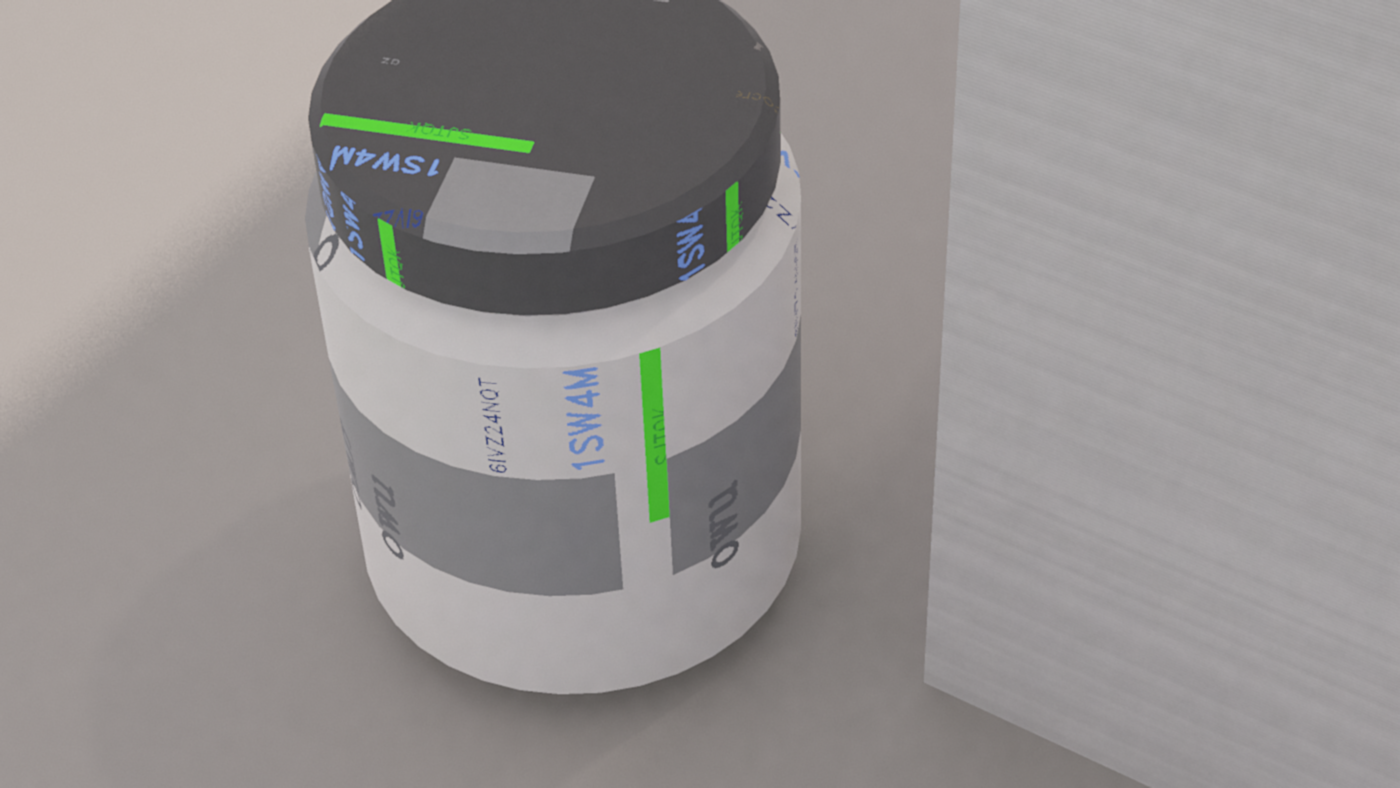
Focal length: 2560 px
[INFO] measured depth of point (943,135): 19.5 inches
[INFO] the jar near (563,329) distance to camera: 13.5 inches
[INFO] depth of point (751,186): 13.7 inches
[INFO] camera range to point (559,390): 13.7 inches
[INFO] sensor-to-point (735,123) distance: 13.7 inches
